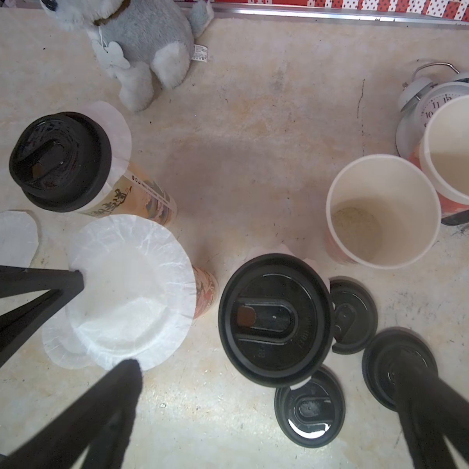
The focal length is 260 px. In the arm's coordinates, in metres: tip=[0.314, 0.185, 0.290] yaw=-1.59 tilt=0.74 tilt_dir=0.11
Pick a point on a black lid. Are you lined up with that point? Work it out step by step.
Black lid: at (276, 305)
Where the gripper would land if lowered vertically: (281, 346)
Error right in the picture ≈ -0.003 m
Error up in the picture ≈ 0.026 m
Picture right, in the arm's axes = (cos(yaw), sin(yaw)) = (cos(-1.59), sin(-1.59)) = (-0.019, -1.000)
Picture up, in the arm's axes = (-sin(yaw), cos(yaw)) = (1.000, -0.019)
Move = error right × picture right + error up × picture up = -0.003 × (-0.019, -1.000) + 0.026 × (1.000, -0.019) = (0.026, 0.003) m
Goal = tip + move = (0.314, 0.185) + (0.026, 0.003) = (0.340, 0.188) m
Distance to move = √(0.026² + 0.003²) = 0.026 m
Lined up (within 0.02 m)? 0.026 ≥ 0.02, so no
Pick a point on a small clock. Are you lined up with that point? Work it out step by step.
Small clock: at (424, 96)
Where the gripper would land if lowered vertically: (281, 346)
Error right in the picture ≈ 0.187 m
Error up in the picture ≈ 0.280 m
Picture right, in the arm's axes = (cos(yaw), sin(yaw)) = (cos(-1.59), sin(-1.59)) = (-0.019, -1.000)
Picture up, in the arm's axes = (-sin(yaw), cos(yaw)) = (1.000, -0.019)
Move = error right × picture right + error up × picture up = 0.187 × (-0.019, -1.000) + 0.280 × (1.000, -0.019) = (0.276, -0.192) m
Goal = tip + move = (0.314, 0.185) + (0.276, -0.192) = (0.590, -0.007) m
Distance to move = √(0.276² + (-0.192)²) = 0.336 m
Lined up (within 0.02 m)? 0.336 ≥ 0.02, so no
